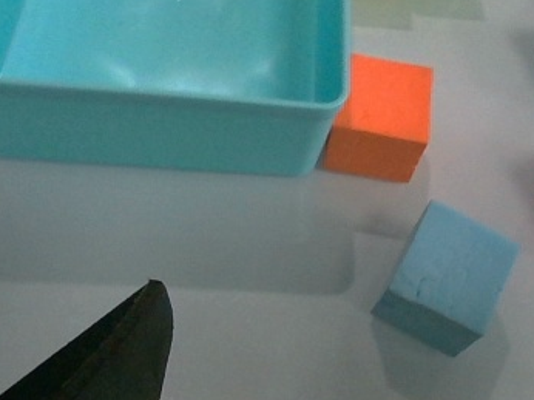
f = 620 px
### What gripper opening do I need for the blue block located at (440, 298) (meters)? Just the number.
0.056

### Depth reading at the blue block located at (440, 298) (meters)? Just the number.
0.332

